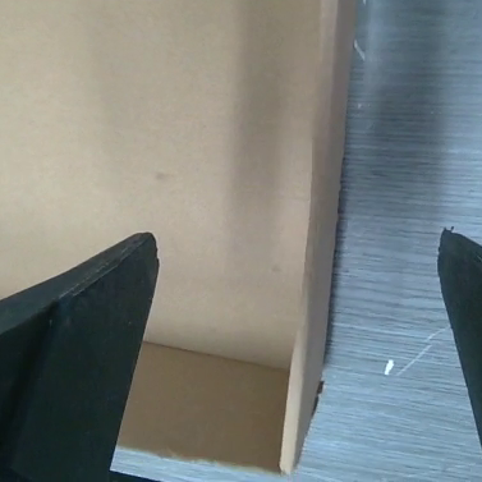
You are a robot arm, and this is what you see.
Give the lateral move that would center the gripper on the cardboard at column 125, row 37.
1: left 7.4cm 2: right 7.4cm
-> 1
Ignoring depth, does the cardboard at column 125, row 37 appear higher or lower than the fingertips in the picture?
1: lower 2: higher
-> 2
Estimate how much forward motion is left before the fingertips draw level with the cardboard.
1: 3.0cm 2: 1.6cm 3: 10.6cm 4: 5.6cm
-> 3
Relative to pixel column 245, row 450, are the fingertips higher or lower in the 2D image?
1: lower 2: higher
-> 2
